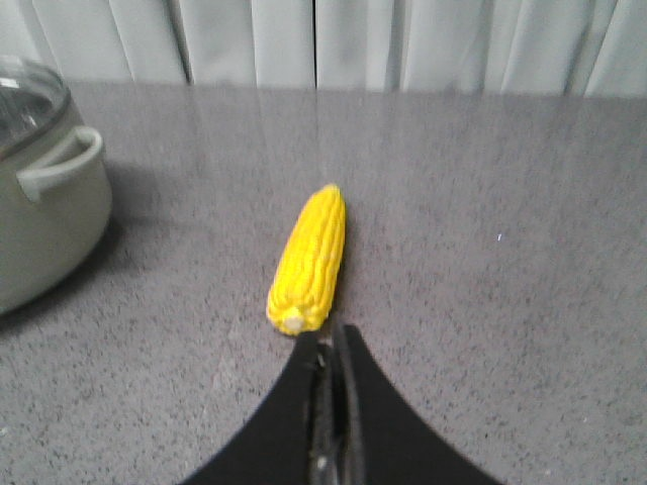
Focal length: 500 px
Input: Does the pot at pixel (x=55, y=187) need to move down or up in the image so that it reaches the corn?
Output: Down.
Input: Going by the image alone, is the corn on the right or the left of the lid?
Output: Right.
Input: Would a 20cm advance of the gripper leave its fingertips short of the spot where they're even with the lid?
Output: Yes.
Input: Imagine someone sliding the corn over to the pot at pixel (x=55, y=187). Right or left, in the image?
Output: Left.
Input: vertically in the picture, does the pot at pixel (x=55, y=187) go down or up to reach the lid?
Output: Up.
